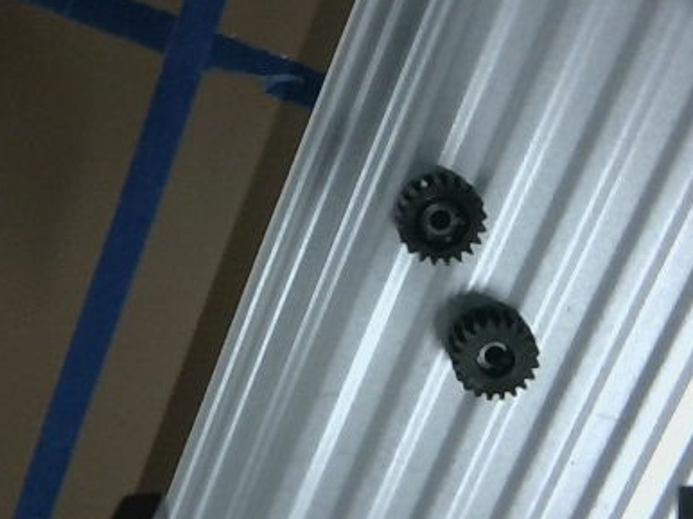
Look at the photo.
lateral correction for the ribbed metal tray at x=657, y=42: Right.
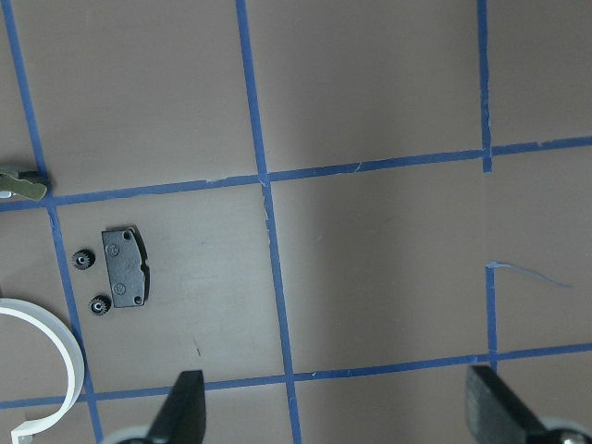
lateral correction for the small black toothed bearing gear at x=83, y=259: Left.
